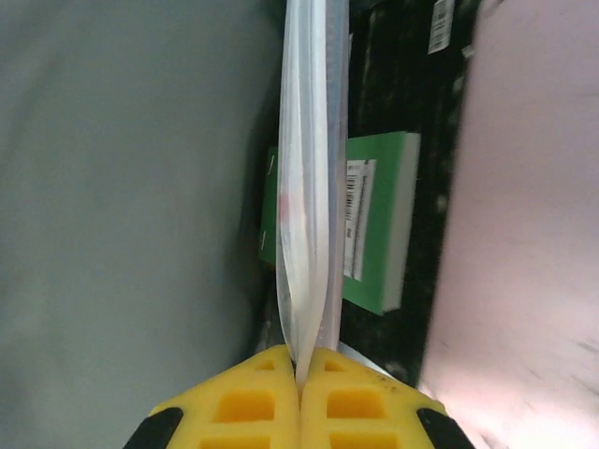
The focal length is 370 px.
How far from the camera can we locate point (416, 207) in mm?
189

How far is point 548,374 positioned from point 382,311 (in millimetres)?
82

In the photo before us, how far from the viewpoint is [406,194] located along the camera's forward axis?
0.620 ft

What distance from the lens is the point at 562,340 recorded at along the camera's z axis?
12.3 centimetres

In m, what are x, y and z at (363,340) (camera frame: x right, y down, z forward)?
(0.039, 0.068, 0.225)

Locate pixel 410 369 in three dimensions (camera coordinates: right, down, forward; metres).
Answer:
(0.056, 0.072, 0.187)

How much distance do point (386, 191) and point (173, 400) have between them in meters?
0.152

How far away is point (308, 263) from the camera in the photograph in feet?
0.301

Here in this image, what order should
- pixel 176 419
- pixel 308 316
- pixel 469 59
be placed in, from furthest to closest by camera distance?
pixel 469 59
pixel 308 316
pixel 176 419

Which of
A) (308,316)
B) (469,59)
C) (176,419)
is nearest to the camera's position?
(176,419)

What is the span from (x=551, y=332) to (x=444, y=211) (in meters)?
0.067

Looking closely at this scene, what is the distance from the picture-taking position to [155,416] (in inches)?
2.42

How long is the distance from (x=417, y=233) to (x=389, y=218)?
16 millimetres

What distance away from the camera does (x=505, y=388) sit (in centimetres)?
14.0

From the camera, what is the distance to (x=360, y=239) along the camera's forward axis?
20.9 centimetres

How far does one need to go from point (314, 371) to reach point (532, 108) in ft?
0.417

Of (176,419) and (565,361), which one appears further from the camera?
(565,361)

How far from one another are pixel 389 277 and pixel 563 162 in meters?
0.094

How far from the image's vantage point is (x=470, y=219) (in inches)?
6.27

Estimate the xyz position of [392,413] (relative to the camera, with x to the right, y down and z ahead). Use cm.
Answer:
(1.6, 3.1, 6.2)

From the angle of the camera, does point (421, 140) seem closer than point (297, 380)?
No

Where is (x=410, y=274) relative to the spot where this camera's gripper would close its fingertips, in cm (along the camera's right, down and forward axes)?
(5.7, -1.2, 9.7)

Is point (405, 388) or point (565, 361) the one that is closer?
point (405, 388)

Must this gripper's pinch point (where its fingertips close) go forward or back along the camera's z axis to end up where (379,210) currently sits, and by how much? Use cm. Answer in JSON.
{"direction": "forward", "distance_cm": 10.4}

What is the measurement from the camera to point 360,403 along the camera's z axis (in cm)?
7.2

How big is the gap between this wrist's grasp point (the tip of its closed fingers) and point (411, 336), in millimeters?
112

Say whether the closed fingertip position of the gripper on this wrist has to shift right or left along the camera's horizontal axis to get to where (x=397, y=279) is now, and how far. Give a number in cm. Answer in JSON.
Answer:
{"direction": "right", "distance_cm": 5.1}
